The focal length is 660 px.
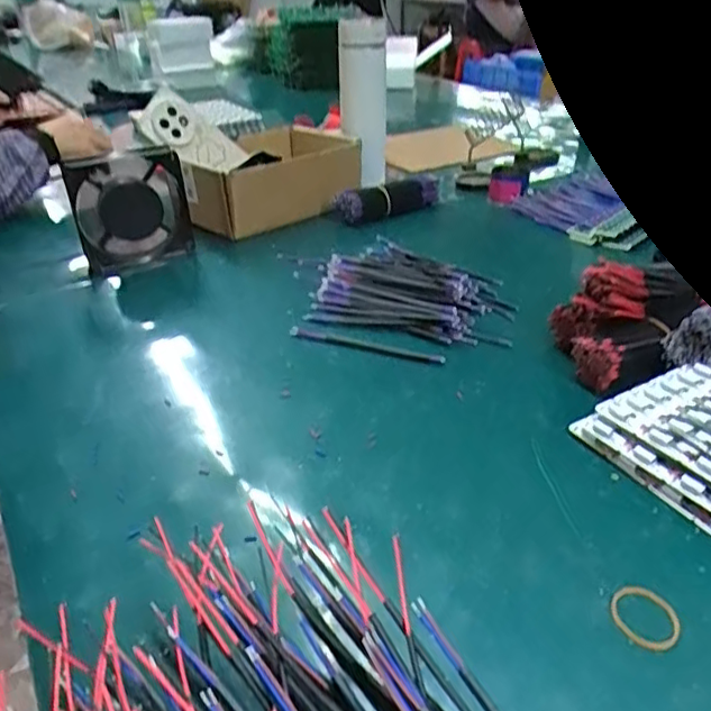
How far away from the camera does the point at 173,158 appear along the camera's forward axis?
76.8 centimetres

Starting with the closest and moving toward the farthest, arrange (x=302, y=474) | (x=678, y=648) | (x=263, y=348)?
(x=678, y=648) → (x=302, y=474) → (x=263, y=348)

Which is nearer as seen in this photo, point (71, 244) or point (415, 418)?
point (415, 418)

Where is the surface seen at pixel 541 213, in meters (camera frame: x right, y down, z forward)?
(0.245, -0.186, 0.858)

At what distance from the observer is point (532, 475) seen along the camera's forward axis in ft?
1.463

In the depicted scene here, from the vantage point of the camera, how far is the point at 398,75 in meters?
1.779

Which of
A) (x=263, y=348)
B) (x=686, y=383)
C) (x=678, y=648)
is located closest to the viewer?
(x=678, y=648)

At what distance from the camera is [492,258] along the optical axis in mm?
756

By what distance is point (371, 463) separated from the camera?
0.462 meters

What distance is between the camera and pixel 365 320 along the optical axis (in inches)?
24.67

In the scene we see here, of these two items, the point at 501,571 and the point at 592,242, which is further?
the point at 592,242

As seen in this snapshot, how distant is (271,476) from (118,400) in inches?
6.59

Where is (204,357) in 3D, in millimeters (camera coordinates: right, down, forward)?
(-136, 2, 592)

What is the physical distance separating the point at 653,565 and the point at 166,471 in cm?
31.6

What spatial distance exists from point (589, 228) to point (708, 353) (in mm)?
341

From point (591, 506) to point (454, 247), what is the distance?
0.449 m

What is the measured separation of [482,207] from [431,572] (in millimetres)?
648

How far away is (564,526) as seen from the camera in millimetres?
407

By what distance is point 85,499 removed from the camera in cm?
43.2

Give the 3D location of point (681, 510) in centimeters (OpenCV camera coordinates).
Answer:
(20.8, 9.9, 41.8)

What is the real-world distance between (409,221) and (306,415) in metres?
0.442

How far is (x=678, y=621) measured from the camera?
0.348m

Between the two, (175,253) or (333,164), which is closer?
(175,253)
